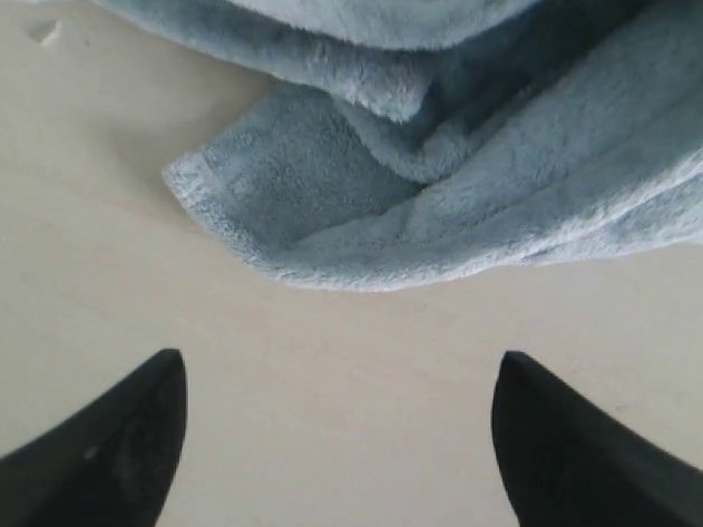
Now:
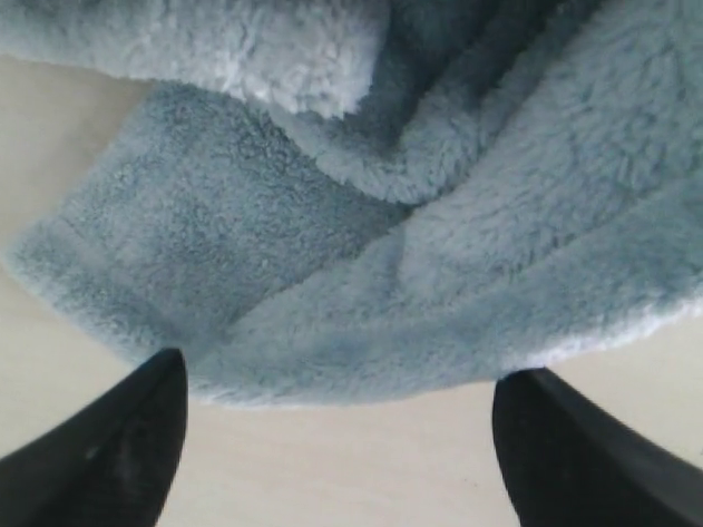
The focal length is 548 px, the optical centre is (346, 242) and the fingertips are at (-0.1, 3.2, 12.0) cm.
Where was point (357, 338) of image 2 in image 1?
[375, 253]
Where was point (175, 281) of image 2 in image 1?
[263, 209]
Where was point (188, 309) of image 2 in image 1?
[268, 227]
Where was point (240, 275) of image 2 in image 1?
[304, 213]
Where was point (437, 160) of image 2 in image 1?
[442, 159]
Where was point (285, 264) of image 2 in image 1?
[334, 211]
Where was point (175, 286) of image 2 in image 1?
[263, 212]
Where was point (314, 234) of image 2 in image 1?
[356, 195]
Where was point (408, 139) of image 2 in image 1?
[428, 145]
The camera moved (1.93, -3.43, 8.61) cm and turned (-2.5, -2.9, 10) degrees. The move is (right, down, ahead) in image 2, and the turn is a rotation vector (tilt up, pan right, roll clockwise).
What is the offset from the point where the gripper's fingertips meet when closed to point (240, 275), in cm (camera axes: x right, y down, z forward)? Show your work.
Match in image 1: (304, 213)
Lens distortion: small
With the camera's turn undone = (304, 213) rotated by (2.5, 2.9, -10) degrees = (325, 195)
Parallax in x = 325 − 240 = 85 px
Pixels from centre = 325 − 346 = -21 px
Depth = (focal length × move right − pixels from centre × move ahead) ÷ parallax = (548 × 1.93 − (-21) × 8.61) ÷ 85 = (1057.64 − (-180.81)) ÷ 85 = 1238.45 ÷ 85 = 14.6 cm
Right of the camera = (x − centre x) × depth ÷ focal length = (240 − 346) × 14.6 ÷ 548 = -2.8 cm
Down from the camera = (y − centre y) × depth ÷ focal length = (275 − 242) × 14.6 ÷ 548 = 0.9 cm
From the fingertips = (right, down, depth) − fingertips = (-2.8, 0.9, 14.6) − (-0.1, 3.2, 12.0) = (-2.7, -2.3, 2.6) cm
Between the fingers? no
